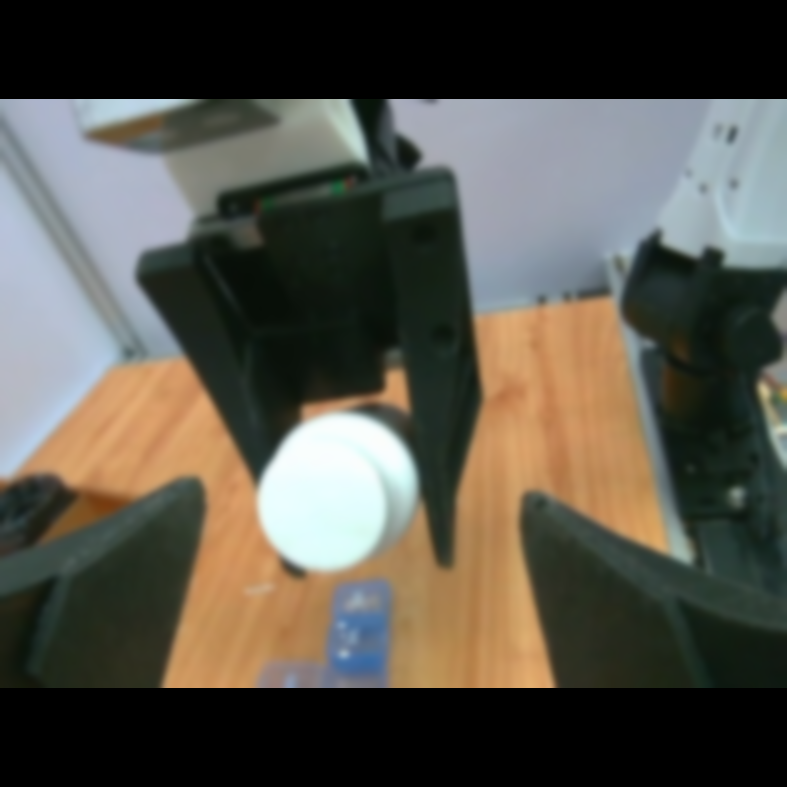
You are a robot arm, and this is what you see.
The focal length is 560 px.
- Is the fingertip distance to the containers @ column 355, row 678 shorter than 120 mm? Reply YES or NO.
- NO
